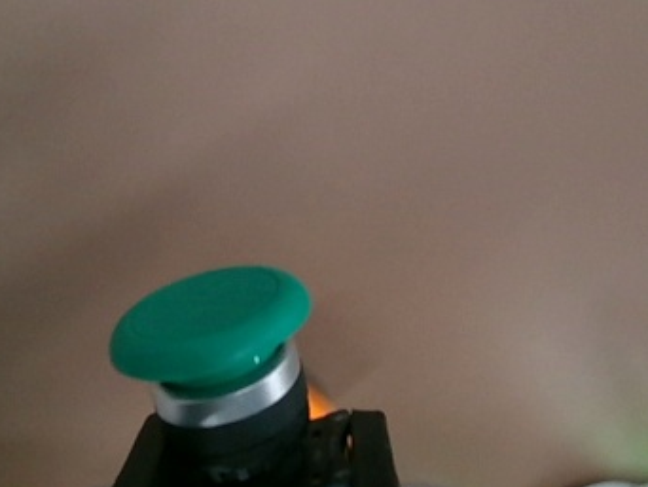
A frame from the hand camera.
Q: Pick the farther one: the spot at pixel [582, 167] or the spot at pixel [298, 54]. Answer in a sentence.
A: The spot at pixel [582, 167] is further.
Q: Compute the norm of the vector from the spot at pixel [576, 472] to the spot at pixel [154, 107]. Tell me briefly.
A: Best guess: 51.3 centimetres.
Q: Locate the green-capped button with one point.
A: [211, 323]
